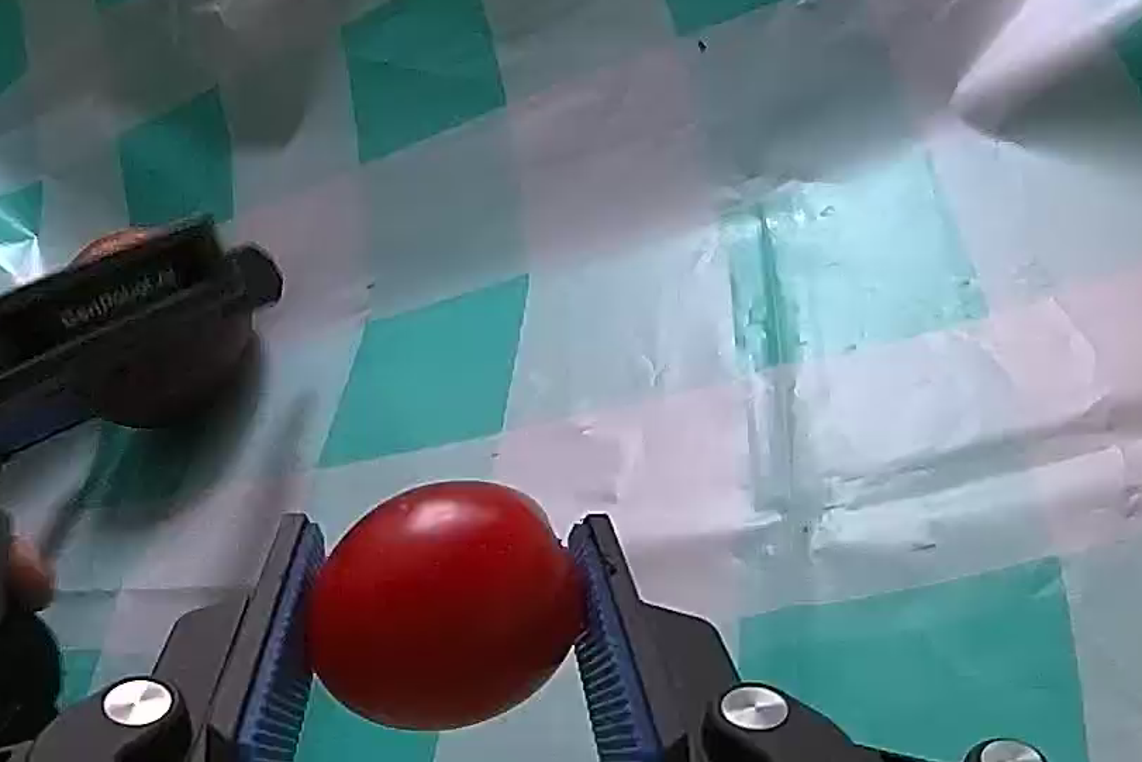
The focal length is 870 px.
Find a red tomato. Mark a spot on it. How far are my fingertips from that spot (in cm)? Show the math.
Where the fingertips would meet: at (450, 567), depth ≈ 12.9 cm
Red tomato: at (442, 611), depth ≈ 9.9 cm
Forward = object depth − fingertip depth = 9.9 − 12.9 = -3.0 cm
Right of the fingertips ≈ -0.1 cm
Down from the fingertips ≈ -0.3 cm
Straight-line distance = √(forward² + right² + down²) = √((-3.0)² + (-0.1)² + (-0.3)²) = 3.0 cm
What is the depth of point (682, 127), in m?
0.227
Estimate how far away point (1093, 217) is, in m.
0.145
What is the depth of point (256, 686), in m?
0.082
